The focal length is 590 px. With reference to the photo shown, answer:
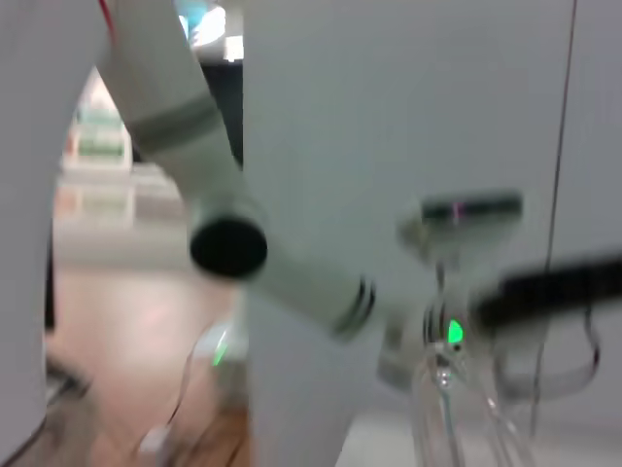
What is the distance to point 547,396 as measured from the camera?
73.7 cm

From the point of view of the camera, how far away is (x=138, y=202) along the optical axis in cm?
394.8

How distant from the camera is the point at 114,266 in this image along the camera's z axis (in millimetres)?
3531

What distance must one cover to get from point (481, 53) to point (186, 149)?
41.4 cm

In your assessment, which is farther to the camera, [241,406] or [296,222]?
[241,406]

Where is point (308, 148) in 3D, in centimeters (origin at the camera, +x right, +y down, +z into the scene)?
(-1.1, -10.8, 72.7)

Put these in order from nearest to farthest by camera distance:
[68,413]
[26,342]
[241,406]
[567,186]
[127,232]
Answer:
[26,342], [567,186], [68,413], [241,406], [127,232]

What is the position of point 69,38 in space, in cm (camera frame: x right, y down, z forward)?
(-12.4, -9.9, 29.7)

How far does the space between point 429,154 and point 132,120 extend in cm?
40.0

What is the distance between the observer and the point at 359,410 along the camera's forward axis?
0.781 metres

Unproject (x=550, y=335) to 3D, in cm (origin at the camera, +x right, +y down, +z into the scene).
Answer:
(28.3, 12.1, 72.2)

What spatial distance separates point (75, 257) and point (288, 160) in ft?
10.460

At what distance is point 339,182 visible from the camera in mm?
725

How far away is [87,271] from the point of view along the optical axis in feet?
10.974

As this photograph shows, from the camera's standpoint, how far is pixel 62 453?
1.180 m

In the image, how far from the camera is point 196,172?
403 millimetres

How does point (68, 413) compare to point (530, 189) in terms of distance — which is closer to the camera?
point (530, 189)

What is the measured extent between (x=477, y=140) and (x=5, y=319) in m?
0.548

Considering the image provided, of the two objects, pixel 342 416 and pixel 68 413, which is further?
pixel 68 413

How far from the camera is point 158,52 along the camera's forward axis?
0.373 m

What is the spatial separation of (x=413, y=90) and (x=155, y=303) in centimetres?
245.8

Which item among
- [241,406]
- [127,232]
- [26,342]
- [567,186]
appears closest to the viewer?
[26,342]

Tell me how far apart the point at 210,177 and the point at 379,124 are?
1.131 ft
